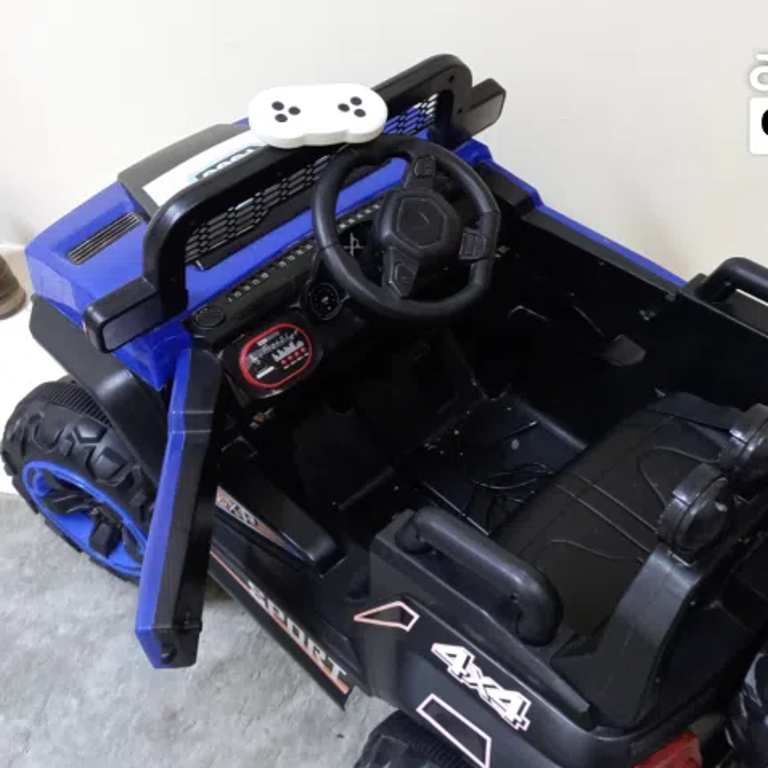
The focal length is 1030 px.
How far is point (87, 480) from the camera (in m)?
1.356
